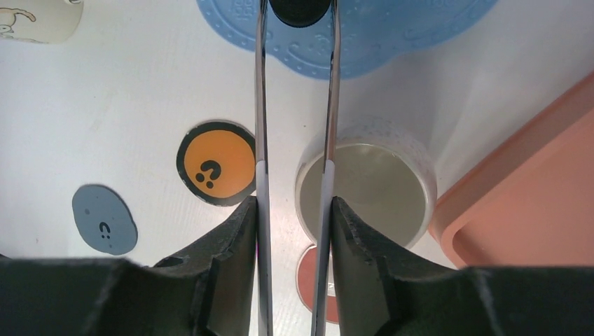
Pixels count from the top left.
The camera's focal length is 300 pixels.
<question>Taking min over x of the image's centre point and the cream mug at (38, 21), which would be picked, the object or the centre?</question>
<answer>the object</answer>
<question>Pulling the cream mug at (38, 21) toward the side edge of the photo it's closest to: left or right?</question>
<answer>left</answer>
